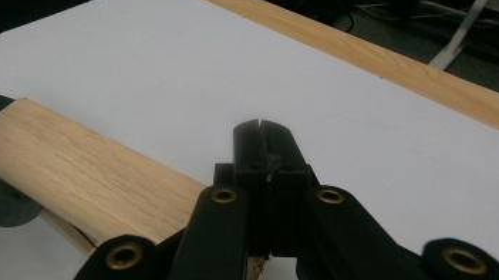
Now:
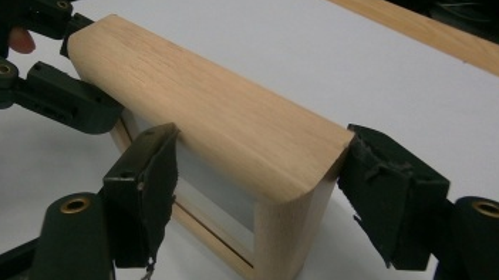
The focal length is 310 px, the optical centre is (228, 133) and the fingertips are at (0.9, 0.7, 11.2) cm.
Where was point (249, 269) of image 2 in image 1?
out of view
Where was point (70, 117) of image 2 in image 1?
out of view
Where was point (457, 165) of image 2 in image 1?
[369, 186]
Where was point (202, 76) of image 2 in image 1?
[128, 171]
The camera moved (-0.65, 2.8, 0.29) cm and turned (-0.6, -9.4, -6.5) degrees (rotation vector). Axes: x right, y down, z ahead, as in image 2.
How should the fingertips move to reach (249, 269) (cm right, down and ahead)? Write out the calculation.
In image 1: out of view, so can't triangulate
Estimated depth ≈ 16.1 cm
Right of the camera = (x − centre x) × depth ÷ focal length = (249 − 228) × 16.1 ÷ 310 = 1.1 cm
Down from the camera = (y − centre y) × depth ÷ focal length = (269 − 133) × 16.1 ÷ 310 = 7.1 cm
From the fingertips = (right, down, depth) − fingertips = (1.1, 7.1, 16.1) − (0.9, 0.7, 11.2) = (0.2, 6.4, 4.9) cm
Would closing now pinch that exact spot? no
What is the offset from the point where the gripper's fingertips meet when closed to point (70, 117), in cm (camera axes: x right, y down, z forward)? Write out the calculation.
In image 1: out of view, so can't triangulate
Estimated depth ≈ 13.4 cm
Right of the camera = (x − centre x) × depth ÷ focal length = (70 − 228) × 13.4 ÷ 310 = -6.8 cm
Down from the camera = (y − centre y) × depth ÷ focal length = (117 − 133) × 13.4 ÷ 310 = -0.7 cm
From the fingertips = (right, down, depth) − fingertips = (-6.8, -0.7, 13.4) − (0.9, 0.7, 11.2) = (-7.7, -1.4, 2.2) cm
Would closing now pinch that exact spot? no
